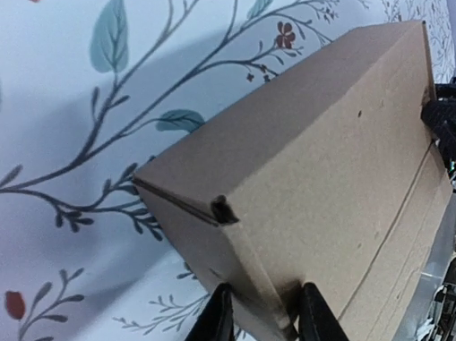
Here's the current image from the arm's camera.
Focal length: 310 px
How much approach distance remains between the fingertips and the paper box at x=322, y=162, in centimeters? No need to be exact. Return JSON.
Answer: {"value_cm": 2}
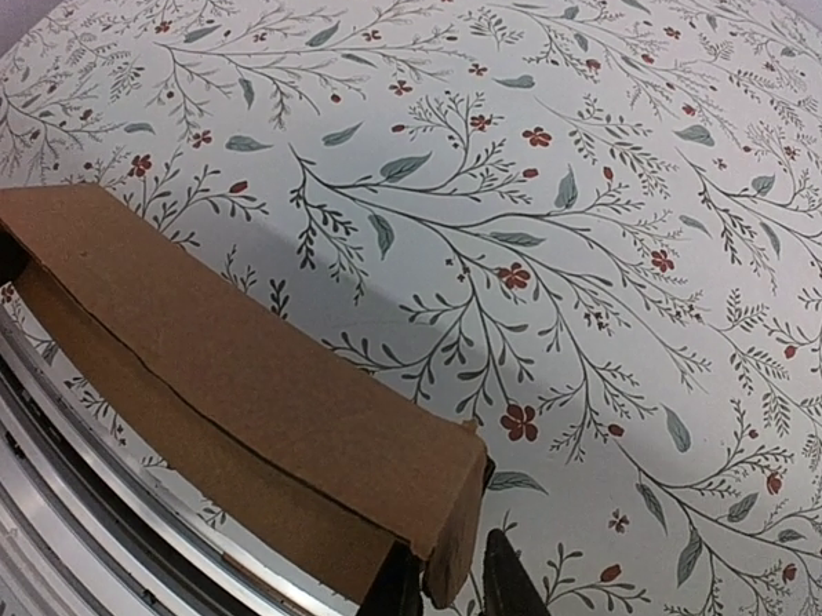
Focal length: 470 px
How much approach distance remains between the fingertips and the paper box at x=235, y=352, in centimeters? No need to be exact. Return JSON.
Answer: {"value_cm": 4}
